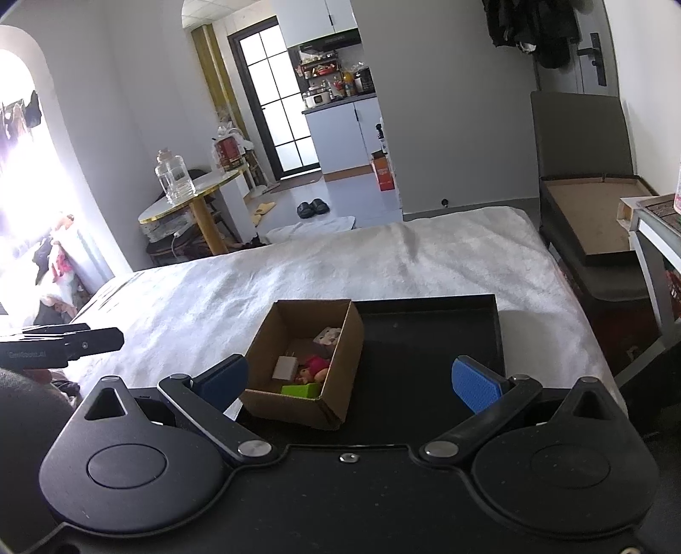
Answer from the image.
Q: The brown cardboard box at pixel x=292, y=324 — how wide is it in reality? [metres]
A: 0.162m
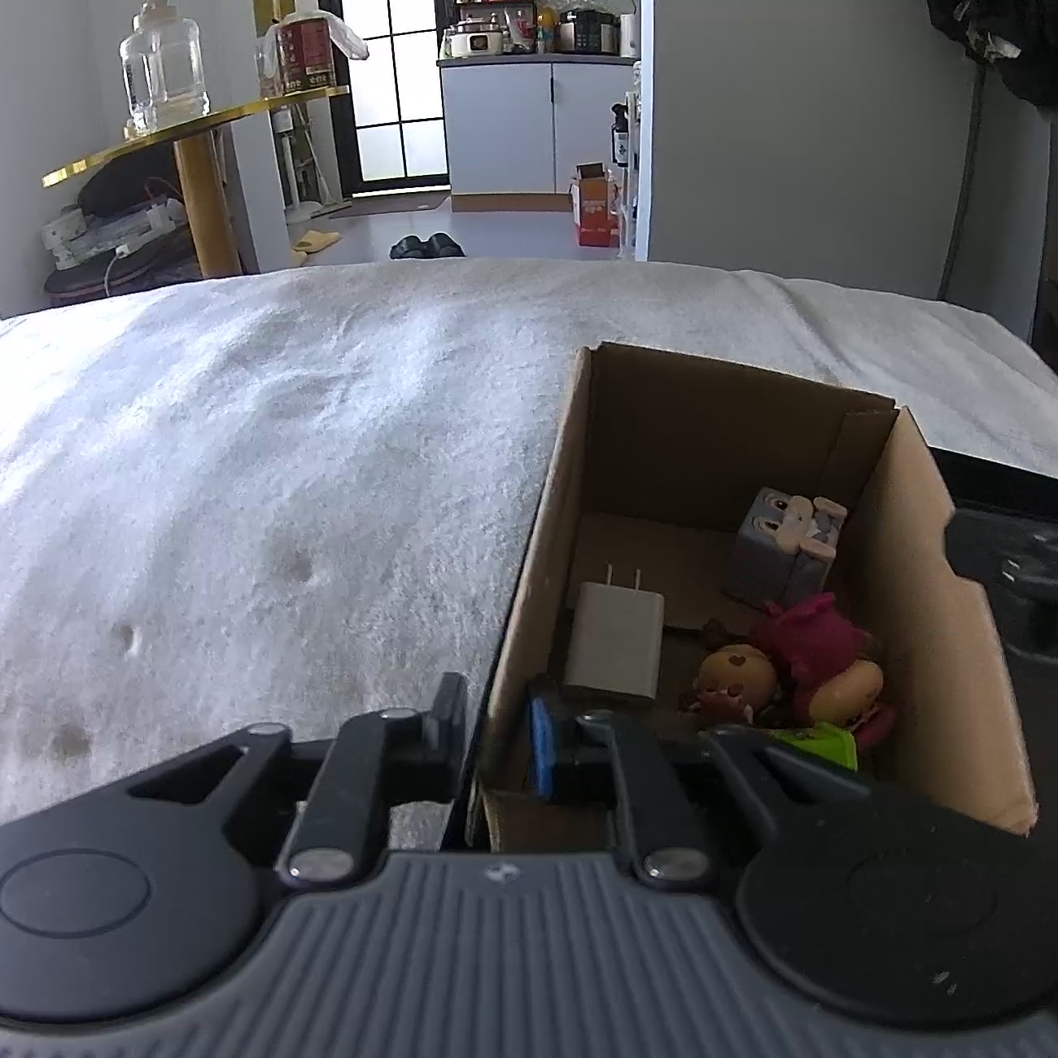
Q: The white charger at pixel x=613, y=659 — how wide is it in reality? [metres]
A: 0.032m
